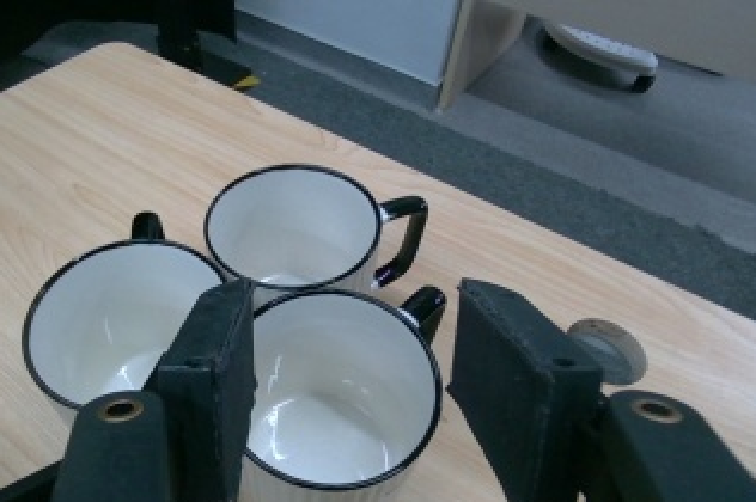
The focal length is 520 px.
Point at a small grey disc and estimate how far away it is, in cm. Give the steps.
Position in the image: (606, 347)
Edge pixels: (588, 318), (636, 381)
Size in pixels = √((636 − 588)² + (381 − 318)²) = 79 px
Real size ≈ 4.8 cm
Depth = focal length × real size ÷ size in pixels = 520 × 4.8 ÷ 79 = 31.6 cm
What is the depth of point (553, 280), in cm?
36.3
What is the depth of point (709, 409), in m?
0.304
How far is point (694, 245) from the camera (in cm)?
121.4
